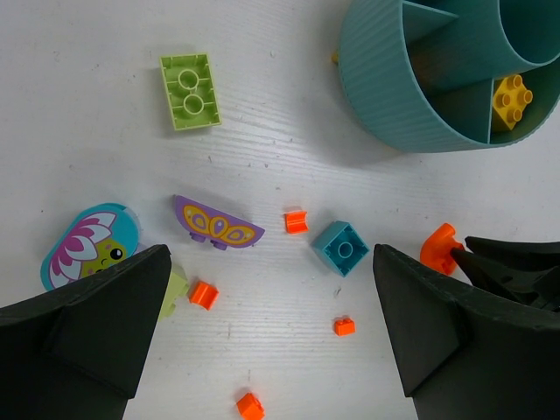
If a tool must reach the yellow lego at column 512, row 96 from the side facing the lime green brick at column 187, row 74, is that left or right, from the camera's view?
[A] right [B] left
B
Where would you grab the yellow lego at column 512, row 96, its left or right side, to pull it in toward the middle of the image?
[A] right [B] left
B
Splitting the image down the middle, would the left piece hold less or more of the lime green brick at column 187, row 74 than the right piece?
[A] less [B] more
B
